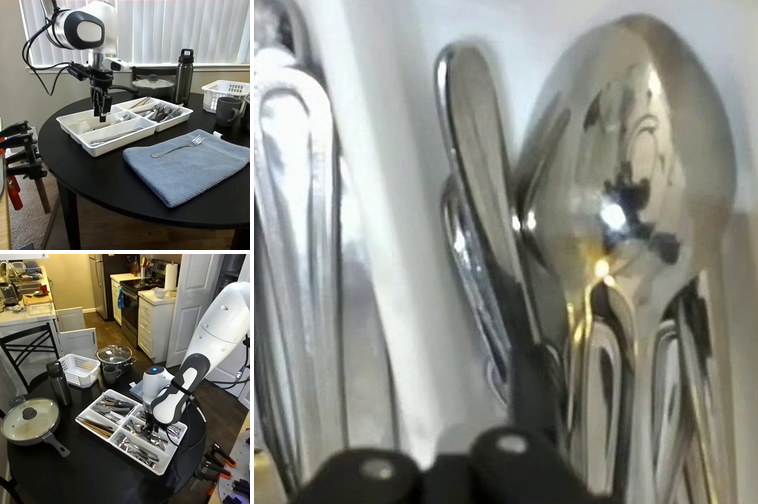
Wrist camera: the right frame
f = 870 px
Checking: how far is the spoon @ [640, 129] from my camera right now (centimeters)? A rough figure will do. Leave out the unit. 21
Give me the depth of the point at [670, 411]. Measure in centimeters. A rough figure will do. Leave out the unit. 22
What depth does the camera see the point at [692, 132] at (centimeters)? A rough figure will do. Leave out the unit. 21
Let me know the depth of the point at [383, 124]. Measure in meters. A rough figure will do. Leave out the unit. 0.18
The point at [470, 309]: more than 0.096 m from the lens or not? Yep.
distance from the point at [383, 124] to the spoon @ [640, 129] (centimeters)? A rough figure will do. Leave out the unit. 6
